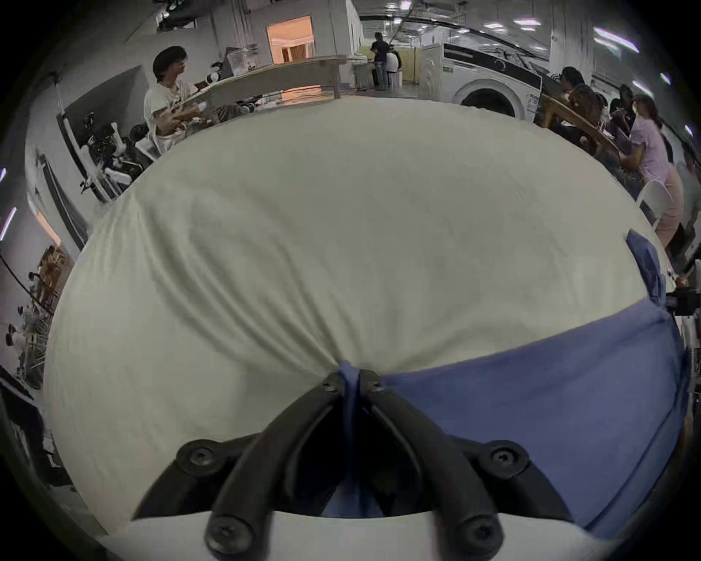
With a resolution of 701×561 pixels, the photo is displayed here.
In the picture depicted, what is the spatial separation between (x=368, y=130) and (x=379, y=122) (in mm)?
66

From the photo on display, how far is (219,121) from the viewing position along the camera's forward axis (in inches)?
33.26

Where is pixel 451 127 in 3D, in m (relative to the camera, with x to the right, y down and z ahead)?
(0.188, -0.288, 0.290)

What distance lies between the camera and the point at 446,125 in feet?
0.973

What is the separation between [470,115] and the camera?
381mm

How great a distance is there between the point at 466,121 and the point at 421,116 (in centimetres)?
11.7

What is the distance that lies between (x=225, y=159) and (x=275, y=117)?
0.286 m

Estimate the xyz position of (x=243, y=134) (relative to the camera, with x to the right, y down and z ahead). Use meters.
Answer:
(-0.242, -0.330, 0.351)

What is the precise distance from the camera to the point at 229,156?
264 millimetres

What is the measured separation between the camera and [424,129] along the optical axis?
0.272 metres

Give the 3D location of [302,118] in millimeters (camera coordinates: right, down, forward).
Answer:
(-107, -360, 361)

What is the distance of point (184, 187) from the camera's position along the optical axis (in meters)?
0.226

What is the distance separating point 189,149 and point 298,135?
417mm

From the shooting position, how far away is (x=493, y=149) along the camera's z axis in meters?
0.239

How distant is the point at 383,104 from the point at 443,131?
274mm

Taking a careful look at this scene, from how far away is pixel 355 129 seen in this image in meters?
0.275

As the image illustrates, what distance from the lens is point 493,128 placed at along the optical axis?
32.3cm
